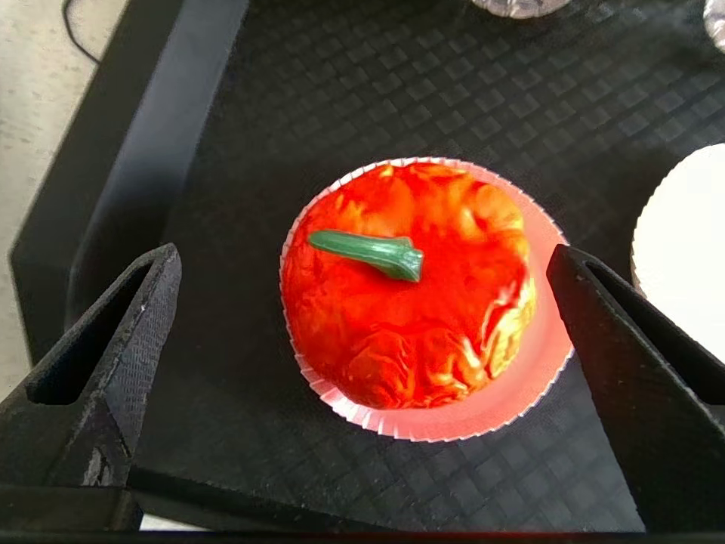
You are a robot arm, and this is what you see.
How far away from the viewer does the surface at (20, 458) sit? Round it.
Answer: 6 cm
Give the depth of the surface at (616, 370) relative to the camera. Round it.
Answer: 9 cm
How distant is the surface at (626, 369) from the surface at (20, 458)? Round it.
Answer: 10 cm
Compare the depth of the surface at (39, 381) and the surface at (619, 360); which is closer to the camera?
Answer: The surface at (39, 381)
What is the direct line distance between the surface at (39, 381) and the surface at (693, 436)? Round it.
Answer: 10 cm
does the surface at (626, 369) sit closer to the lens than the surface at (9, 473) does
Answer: No
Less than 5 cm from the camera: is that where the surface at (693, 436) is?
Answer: No
